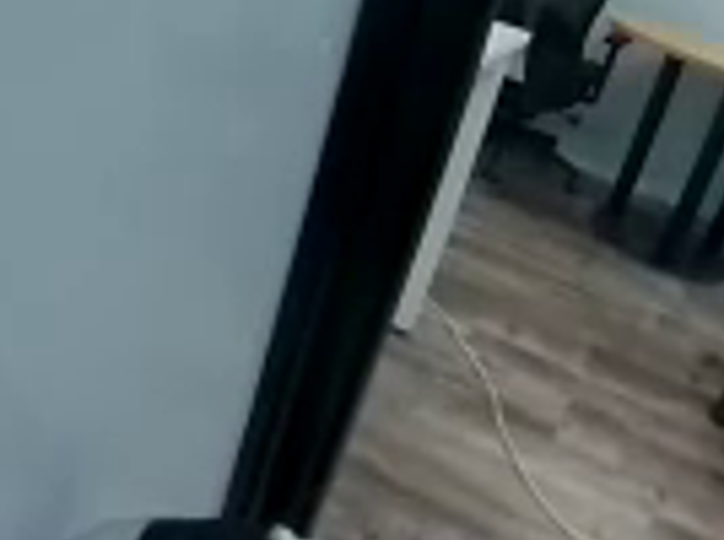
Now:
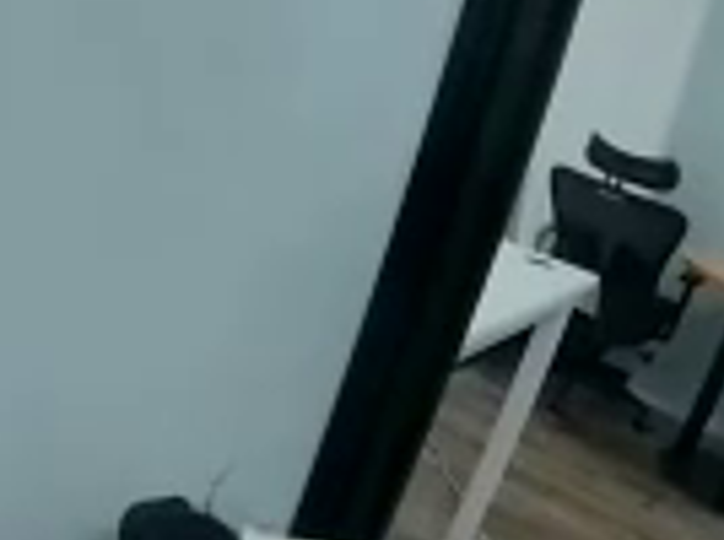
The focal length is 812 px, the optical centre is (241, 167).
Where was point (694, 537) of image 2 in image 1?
[630, 290]
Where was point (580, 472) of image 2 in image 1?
[517, 235]
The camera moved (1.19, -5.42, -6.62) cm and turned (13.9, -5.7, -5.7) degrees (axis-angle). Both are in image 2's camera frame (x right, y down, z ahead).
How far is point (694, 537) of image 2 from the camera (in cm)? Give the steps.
In image 1: (630, 290)
Lens distortion: too large to triangulate
Depth by eye ≈ 220.3 cm
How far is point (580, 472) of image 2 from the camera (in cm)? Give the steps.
In image 1: (517, 235)
Lens distortion: too large to triangulate
Depth by eye ≈ 244.4 cm
